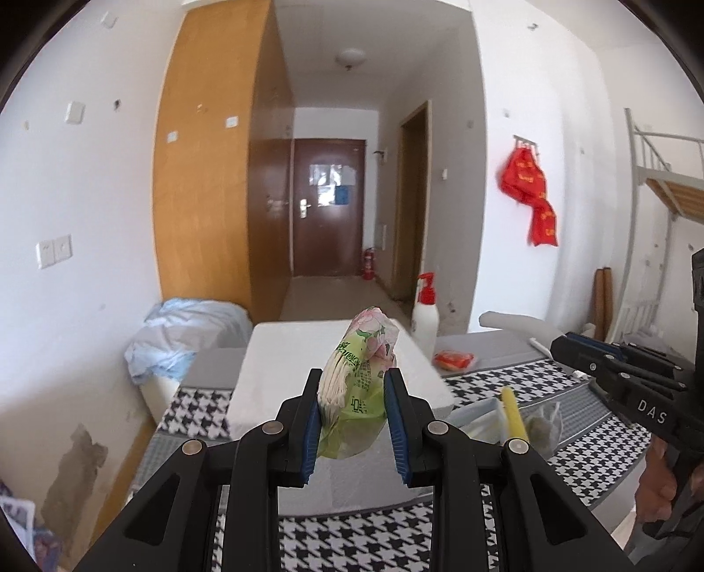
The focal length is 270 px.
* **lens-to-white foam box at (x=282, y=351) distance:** 0.27 meters
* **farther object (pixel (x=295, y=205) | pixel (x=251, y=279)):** Pixel (x=295, y=205)
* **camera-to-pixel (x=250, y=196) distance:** 1.28 meters
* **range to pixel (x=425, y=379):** 0.23 meters
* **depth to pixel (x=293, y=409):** 0.09 meters
